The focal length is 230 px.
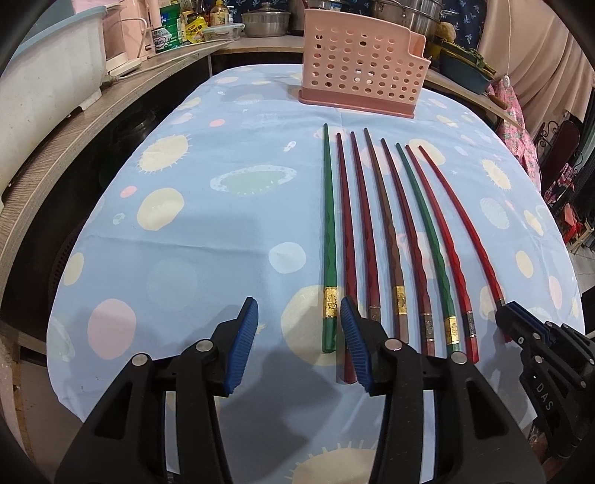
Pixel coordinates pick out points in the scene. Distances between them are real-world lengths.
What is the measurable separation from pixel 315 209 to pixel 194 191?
10.6 centimetres

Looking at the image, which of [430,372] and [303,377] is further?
[303,377]

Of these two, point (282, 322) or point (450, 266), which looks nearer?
point (282, 322)

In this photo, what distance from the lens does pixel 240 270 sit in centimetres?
14.5

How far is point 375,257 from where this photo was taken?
6.04 inches

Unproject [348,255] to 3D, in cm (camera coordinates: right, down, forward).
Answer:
(3.4, 0.9, 15.4)

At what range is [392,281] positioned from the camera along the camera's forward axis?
145mm

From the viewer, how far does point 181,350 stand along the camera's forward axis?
4.45 inches

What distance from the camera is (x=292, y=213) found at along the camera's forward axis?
0.173 metres

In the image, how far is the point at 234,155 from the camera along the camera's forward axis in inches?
8.20

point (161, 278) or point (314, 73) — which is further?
point (314, 73)

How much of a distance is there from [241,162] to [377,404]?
221mm

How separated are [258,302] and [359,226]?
0.303ft

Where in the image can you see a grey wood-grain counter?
[74,123]

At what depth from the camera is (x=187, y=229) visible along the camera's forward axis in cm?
16.0

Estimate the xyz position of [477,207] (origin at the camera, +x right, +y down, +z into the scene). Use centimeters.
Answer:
(19.8, -3.7, 19.4)

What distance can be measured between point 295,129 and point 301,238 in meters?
0.148

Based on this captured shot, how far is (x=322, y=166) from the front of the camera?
0.204 meters
